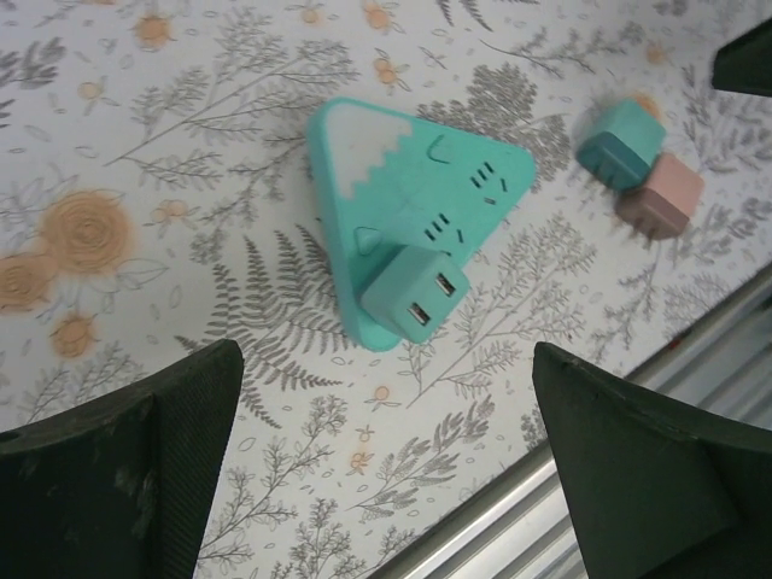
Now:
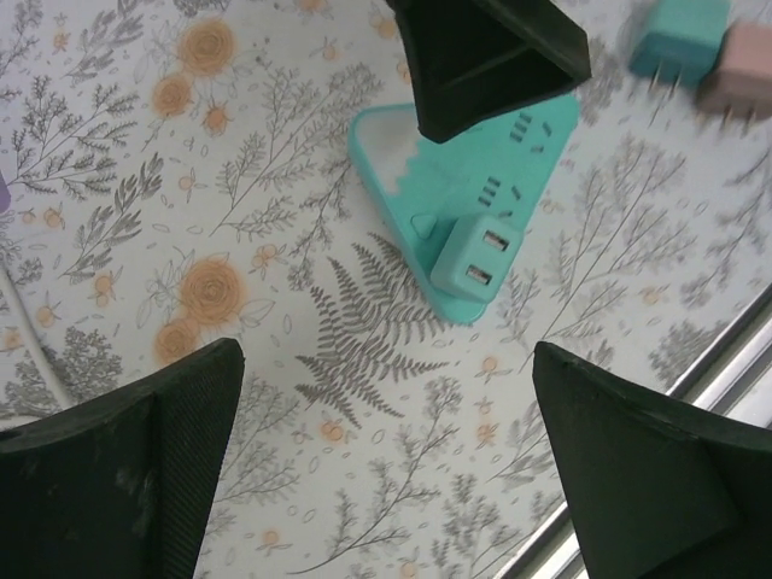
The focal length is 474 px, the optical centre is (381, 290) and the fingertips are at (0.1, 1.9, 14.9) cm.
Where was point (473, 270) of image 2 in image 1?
[414, 307]
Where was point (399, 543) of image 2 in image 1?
[239, 562]
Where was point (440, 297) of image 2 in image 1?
[362, 318]
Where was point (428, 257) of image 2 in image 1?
[362, 275]
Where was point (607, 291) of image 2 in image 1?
[504, 349]
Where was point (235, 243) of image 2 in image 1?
[136, 185]
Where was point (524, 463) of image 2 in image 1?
[387, 497]
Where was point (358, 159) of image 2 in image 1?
[318, 146]
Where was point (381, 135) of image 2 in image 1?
[353, 131]
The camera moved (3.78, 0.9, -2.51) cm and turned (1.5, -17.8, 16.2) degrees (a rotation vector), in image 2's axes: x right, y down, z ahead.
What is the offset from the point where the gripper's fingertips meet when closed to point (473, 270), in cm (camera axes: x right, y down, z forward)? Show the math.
Match in image 1: (414, 307)
Lens distortion: small
With the camera's turn undone = (414, 307) rotated by (-1.5, 17.8, -16.2) degrees = (574, 289)
Parallax in x = 574 − 473 = 101 px
Pixels from centre = 574 − 381 = 193 px
Depth = (focal length × move right − pixels from centre × move ahead) ÷ parallax = (474 × 3.78 − 193 × (-2.51)) ÷ 101 = (1791.72 − (-484.43)) ÷ 101 = 2276.15 ÷ 101 = 22.5 cm
Right of the camera = (x − centre x) × depth ÷ focal length = (473 − 381) × 22.5 ÷ 474 = 4.4 cm
Down from the camera = (y − centre y) × depth ÷ focal length = (270 − 290) × 22.5 ÷ 474 = -0.9 cm
Offset = (right, down, depth) − fingertips = (4.4, -0.9, 22.5) − (0.1, 1.9, 14.9) = (4.3, -2.8, 7.6) cm
Is that point where the fingertips would close? no
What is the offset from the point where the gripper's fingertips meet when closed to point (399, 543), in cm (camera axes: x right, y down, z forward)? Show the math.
Match in image 1: (239, 562)
Lens distortion: small
With the camera's turn undone = (239, 562) rotated by (-1.5, 17.8, -16.2) degrees = (469, 582)
Parallax in x = 469 − 399 = 70 px
Pixels from centre = 469 − 381 = 88 px
Depth = (focal length × move right − pixels from centre × move ahead) ÷ parallax = (474 × 3.78 − 88 × (-2.51)) ÷ 70 = (1791.72 − (-220.88)) ÷ 70 = 2012.6 ÷ 70 = 28.8 cm
Right of the camera ≈ 1.1 cm
Down from the camera ≈ 15.6 cm
Offset = (right, down, depth) − fingertips = (1.1, 15.6, 28.8) − (0.1, 1.9, 14.9) = (1.0, 13.7, 13.9) cm
Is that point where the fingertips would close? no
